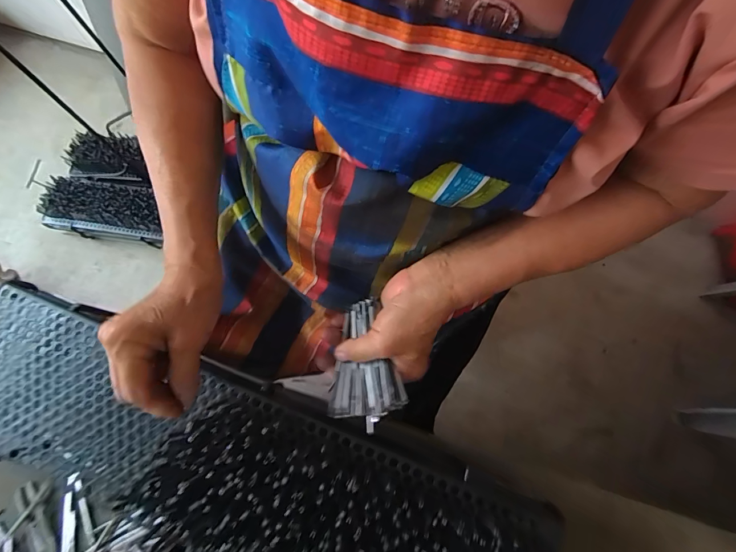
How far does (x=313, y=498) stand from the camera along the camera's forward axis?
283 mm

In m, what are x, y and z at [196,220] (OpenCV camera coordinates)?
(-0.148, -0.048, 0.298)

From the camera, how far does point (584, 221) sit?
0.906 ft

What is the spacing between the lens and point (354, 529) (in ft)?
0.910

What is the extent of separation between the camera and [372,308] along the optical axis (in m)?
0.331

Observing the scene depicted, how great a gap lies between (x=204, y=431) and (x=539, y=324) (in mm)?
892

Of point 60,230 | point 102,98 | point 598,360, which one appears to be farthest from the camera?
point 102,98

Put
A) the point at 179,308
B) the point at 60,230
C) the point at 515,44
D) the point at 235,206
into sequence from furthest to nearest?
the point at 60,230 > the point at 235,206 > the point at 179,308 > the point at 515,44

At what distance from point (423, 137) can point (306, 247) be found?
0.653 feet

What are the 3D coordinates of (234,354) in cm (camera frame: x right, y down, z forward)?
(-17.7, 10.3, 45.6)

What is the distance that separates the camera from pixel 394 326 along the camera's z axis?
28.3cm

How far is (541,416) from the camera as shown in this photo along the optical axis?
0.877m

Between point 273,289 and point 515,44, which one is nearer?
point 515,44

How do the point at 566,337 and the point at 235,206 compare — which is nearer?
the point at 235,206

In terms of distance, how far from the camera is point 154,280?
101.4cm

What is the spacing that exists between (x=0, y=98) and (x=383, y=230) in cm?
158.3

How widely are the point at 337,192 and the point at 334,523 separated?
0.264 metres

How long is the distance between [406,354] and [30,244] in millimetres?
1264

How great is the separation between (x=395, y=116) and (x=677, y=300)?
112.6 cm

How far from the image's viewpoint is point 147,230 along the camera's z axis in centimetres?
92.6

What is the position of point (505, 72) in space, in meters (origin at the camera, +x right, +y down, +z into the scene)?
(0.059, -0.087, 0.148)

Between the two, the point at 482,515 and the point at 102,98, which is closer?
the point at 482,515

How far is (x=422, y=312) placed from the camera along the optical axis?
280 millimetres
